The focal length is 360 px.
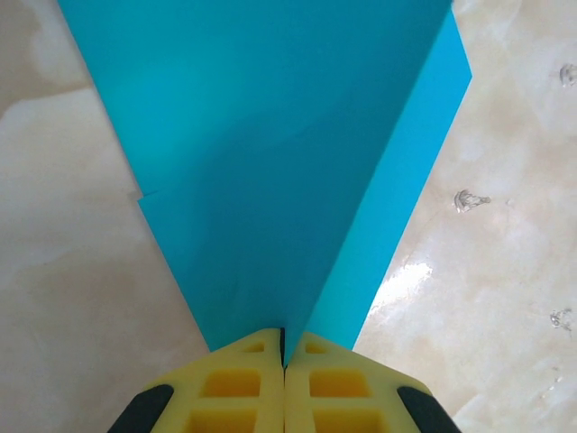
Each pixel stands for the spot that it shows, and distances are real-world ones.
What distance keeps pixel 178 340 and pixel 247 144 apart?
5.3cm

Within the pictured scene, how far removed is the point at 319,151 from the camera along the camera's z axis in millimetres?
93

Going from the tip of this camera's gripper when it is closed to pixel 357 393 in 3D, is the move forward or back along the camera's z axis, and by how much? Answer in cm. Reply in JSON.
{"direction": "back", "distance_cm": 2.3}

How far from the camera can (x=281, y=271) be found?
0.094 meters

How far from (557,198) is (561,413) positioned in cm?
7.5

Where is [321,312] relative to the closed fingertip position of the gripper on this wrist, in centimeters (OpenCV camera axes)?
(1.0, -0.9, 0.2)

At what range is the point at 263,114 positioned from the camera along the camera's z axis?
0.091 m

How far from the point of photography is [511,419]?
117 millimetres

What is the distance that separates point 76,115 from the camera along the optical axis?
0.263 ft

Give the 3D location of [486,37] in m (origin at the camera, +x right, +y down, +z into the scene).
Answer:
(0.059, -0.053, 0.101)

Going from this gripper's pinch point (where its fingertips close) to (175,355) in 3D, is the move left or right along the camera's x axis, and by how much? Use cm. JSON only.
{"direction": "left", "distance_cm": 2.8}

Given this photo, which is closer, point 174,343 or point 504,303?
point 174,343

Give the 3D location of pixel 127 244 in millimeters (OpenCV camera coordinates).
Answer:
(-37, 6, 85)

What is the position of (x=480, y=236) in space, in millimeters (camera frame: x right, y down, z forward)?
(60, 5, 107)

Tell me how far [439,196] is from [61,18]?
105 millimetres

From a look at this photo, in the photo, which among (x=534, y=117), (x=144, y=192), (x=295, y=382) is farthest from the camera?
(x=534, y=117)

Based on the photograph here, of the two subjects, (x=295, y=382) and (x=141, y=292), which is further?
(x=141, y=292)

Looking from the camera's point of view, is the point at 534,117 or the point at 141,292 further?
the point at 534,117

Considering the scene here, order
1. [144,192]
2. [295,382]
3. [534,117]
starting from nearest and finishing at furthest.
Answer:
[295,382], [144,192], [534,117]

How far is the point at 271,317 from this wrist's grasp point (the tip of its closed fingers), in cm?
0.9

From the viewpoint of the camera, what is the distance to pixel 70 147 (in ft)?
0.264

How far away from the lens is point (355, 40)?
9.1cm

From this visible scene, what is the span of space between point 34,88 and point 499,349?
0.485 feet

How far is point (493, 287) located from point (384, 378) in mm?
65

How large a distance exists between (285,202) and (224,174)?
0.017 metres

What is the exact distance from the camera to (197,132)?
0.088 metres

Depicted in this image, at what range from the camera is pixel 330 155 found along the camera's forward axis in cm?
9.3
